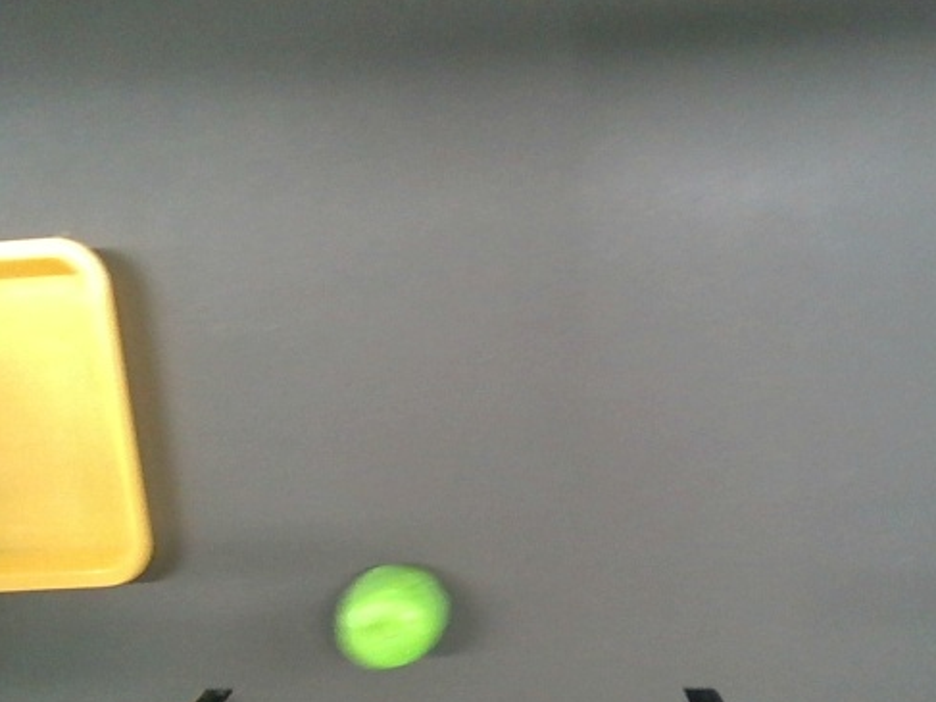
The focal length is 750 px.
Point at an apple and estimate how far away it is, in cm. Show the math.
Position in the image: (393, 620)
Edge pixels: (335, 617), (450, 617)
Span in the image = 450 − 335 = 115 px
Actual span ≈ 8.7 cm
Distance = focal length × actual span / span in the image = 750 × 8.7 / 115 = 56.7 cm
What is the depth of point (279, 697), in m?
0.625
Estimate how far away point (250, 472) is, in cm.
58.9
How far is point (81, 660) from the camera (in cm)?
62.4
